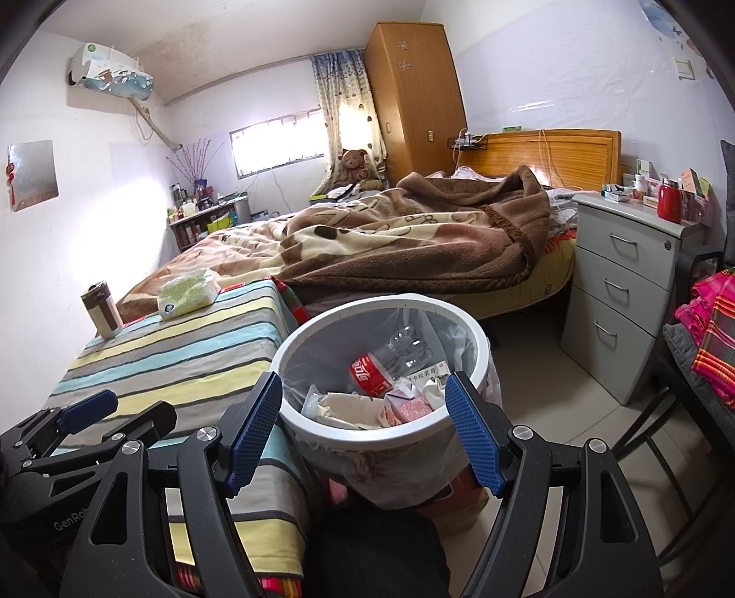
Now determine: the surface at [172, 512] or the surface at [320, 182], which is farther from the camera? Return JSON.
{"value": "surface at [320, 182]"}
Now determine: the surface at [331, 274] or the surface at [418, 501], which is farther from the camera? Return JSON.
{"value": "surface at [331, 274]"}
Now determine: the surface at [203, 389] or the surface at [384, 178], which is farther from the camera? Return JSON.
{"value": "surface at [384, 178]"}
